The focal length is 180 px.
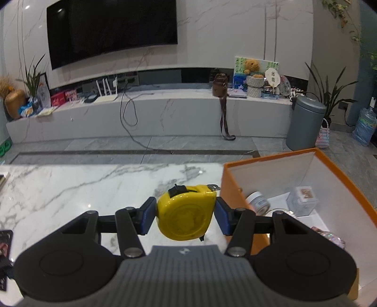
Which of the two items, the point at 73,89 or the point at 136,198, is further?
the point at 73,89

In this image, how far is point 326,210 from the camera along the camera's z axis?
0.845 ft

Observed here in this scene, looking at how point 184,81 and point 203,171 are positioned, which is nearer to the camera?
point 203,171

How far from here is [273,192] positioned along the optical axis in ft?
1.051

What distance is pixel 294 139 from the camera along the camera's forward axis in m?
1.134

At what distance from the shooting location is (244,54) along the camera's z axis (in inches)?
46.11

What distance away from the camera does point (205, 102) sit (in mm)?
1188

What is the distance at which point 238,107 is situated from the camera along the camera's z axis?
1192 millimetres

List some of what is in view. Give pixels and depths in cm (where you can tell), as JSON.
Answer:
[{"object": "orange box", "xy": [236, 180]}, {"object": "pale cube box", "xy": [303, 197], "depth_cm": 26.7}, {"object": "glittery ball", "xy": [330, 237]}, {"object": "yellow tape measure", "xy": [186, 216], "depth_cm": 12.5}, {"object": "small jar", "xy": [258, 200], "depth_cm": 28.0}, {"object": "grey bin", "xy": [305, 122], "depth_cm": 100.2}]

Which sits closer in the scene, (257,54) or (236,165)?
(236,165)

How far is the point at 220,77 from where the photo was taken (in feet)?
3.693

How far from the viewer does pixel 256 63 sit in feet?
3.695

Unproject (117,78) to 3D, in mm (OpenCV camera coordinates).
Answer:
(-578, -683, 1306)

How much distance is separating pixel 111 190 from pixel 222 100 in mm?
1022

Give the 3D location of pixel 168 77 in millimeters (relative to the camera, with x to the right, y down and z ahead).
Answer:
(-148, -692, 1373)

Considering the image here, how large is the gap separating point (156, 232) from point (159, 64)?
4.388ft

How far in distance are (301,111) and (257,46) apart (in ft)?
2.032

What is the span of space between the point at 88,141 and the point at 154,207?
4.945ft
